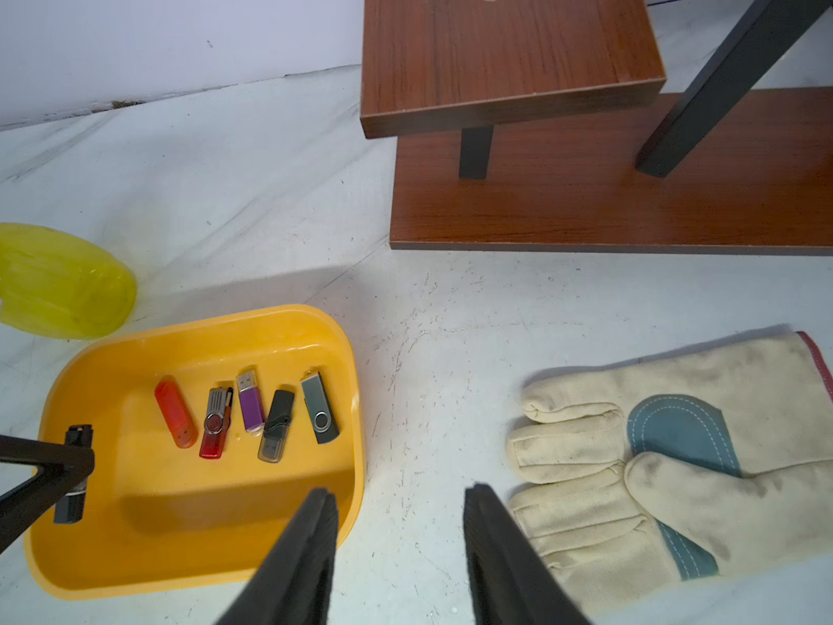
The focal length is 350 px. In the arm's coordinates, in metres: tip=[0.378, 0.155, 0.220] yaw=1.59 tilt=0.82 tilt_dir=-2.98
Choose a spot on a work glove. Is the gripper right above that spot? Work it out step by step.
Work glove: pixel (699, 461)
Spot straight below the gripper: (434, 465)
Gap right in the image ≈ 0.191 m
Gap up in the image ≈ 0.006 m
Image right, in the arm's axes = (cos(yaw), sin(yaw)) = (cos(1.59), sin(1.59)) = (-0.019, 1.000)
Image up, in the arm's axes = (-sin(yaw), cos(yaw)) = (-1.000, -0.019)
Move = gap right × image right + gap up × image up = 0.191 × (-0.019, 1.000) + 0.006 × (-1.000, -0.019) = (-0.010, 0.191) m
New position = tip + move = (0.378, 0.155) + (-0.010, 0.191) = (0.368, 0.346) m
Distance to move = √((-0.010)² + 0.191²) = 0.191 m
Lined up (within 0.02 m)? 0.191 ≥ 0.02, so no
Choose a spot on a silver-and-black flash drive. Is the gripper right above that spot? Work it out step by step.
Silver-and-black flash drive: pixel (317, 404)
Spot straight below the gripper: (434, 465)
Gap right in the image ≈ -0.097 m
Gap up in the image ≈ 0.044 m
Image right, in the arm's axes = (cos(yaw), sin(yaw)) = (cos(1.59), sin(1.59)) = (-0.019, 1.000)
Image up, in the arm's axes = (-sin(yaw), cos(yaw)) = (-1.000, -0.019)
Move = gap right × image right + gap up × image up = -0.097 × (-0.019, 1.000) + 0.044 × (-1.000, -0.019) = (-0.042, -0.098) m
New position = tip + move = (0.378, 0.155) + (-0.042, -0.098) = (0.336, 0.057) m
Distance to move = √((-0.042)² + (-0.098)²) = 0.107 m
Lined up (within 0.02 m)? 0.107 ≥ 0.02, so no
